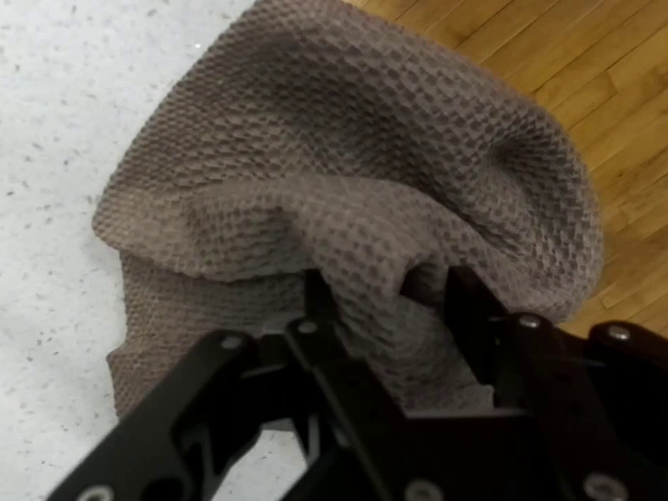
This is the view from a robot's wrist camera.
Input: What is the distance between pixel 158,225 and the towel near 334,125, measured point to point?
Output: Around 6.8 centimeters
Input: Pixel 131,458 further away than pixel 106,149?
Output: No
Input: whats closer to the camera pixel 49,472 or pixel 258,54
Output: Pixel 258,54
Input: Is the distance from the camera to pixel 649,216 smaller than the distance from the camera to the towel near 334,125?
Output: No
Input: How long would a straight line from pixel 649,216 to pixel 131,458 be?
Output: Around 124.2 centimeters
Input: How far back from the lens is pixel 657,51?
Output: Around 98.1 centimeters
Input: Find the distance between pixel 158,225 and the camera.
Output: Around 17.1 centimeters
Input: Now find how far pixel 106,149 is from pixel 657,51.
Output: Around 109.2 centimeters
